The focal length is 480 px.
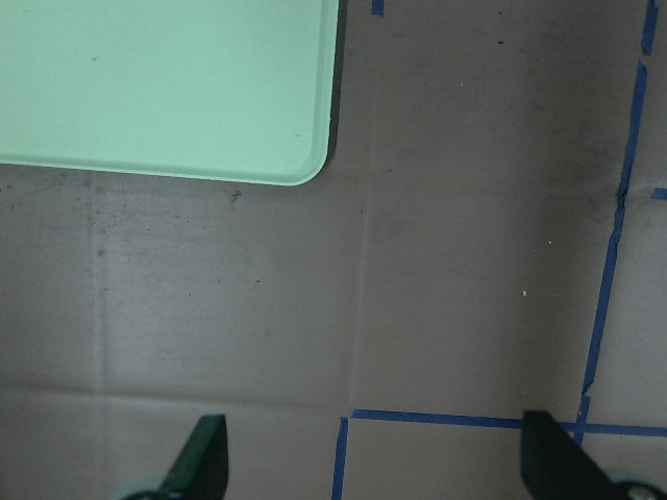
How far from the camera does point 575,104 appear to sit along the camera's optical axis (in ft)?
1.399

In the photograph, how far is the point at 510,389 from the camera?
47.6 cm

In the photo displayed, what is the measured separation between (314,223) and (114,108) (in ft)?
0.666

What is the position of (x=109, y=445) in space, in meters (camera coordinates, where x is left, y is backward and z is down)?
(0.233, -0.487, 0.201)

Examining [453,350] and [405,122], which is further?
[453,350]

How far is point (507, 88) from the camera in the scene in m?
0.424

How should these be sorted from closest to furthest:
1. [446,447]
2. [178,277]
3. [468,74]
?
1. [468,74]
2. [178,277]
3. [446,447]

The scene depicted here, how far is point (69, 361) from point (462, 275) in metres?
0.390

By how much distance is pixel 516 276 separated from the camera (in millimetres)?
455

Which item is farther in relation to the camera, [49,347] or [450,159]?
[49,347]

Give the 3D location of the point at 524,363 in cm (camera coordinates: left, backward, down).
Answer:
(-18.1, -47.1, 11.4)

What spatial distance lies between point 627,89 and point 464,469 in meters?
0.395

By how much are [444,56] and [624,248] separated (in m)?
0.245

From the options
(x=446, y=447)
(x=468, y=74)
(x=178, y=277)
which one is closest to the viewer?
(x=468, y=74)

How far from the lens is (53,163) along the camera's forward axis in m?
0.433

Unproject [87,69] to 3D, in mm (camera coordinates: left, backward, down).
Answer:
(220, -418, -155)

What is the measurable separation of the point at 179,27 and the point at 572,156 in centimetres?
36.4

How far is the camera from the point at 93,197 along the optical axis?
0.441m

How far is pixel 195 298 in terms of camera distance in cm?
45.8

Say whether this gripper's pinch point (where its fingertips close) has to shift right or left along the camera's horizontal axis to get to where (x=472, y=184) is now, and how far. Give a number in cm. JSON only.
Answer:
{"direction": "right", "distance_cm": 11.0}

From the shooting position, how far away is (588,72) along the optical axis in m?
0.421

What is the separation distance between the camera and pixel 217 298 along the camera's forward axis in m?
0.458

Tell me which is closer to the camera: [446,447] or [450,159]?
[450,159]

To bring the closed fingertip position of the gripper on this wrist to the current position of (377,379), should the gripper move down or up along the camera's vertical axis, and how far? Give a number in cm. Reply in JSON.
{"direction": "down", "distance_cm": 7.1}

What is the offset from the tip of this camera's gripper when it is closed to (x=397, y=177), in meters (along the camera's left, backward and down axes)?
(-0.042, -0.278, -0.123)

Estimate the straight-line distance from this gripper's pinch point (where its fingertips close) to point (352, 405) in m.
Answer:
0.333

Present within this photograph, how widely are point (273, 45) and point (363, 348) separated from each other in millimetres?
289
